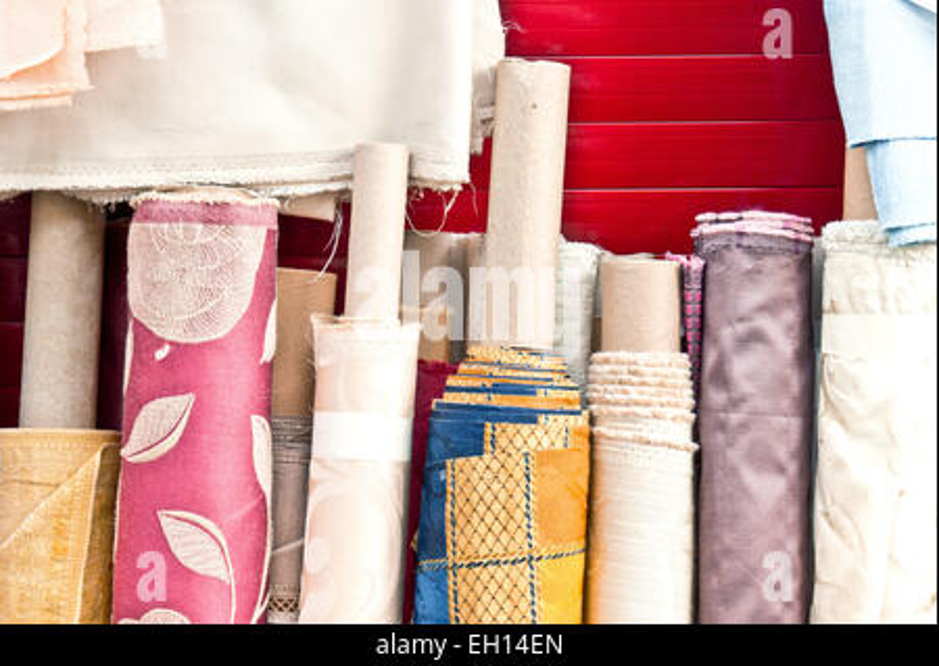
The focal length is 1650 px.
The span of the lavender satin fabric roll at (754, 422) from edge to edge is 0.10 m.
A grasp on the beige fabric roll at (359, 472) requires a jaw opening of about 0.10 m.
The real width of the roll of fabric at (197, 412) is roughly 0.14 m.
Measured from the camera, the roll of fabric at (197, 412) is 1.62 m away.
